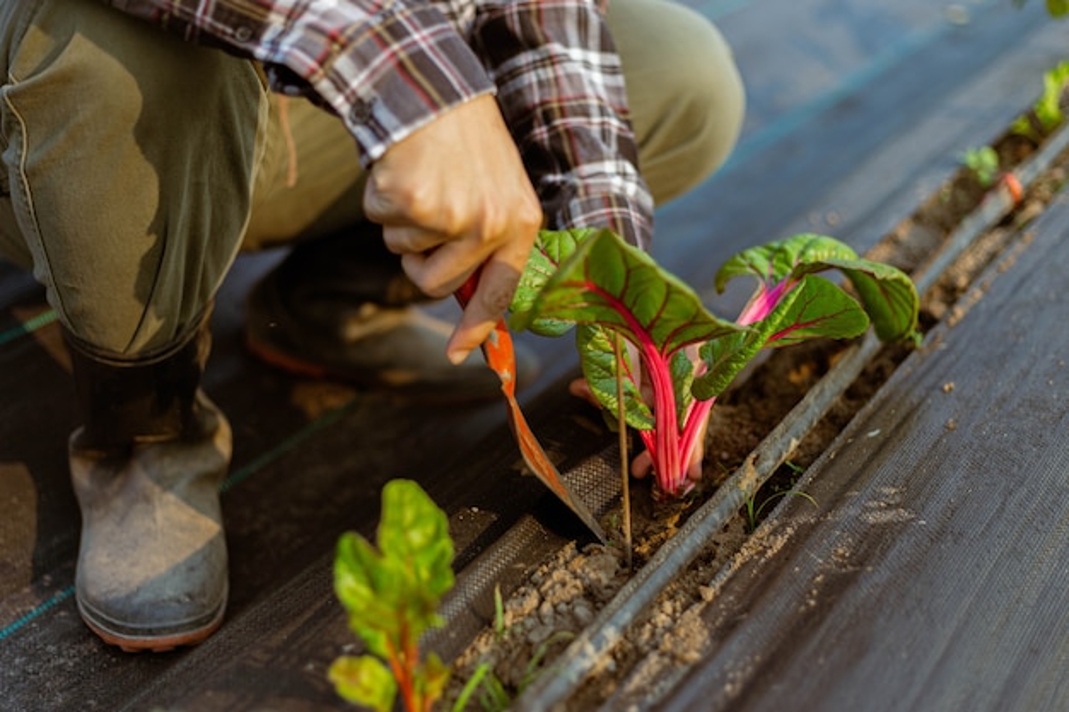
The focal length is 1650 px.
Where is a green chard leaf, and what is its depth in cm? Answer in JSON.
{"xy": [624, 297], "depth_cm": 89.5}
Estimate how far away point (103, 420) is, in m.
1.120
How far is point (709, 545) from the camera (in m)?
0.988
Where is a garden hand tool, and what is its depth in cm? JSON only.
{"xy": [518, 420], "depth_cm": 98.5}
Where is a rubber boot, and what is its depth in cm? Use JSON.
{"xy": [151, 496], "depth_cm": 113.3}
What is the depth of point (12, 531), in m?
1.215
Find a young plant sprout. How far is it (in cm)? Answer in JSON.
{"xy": [690, 328], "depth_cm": 92.4}
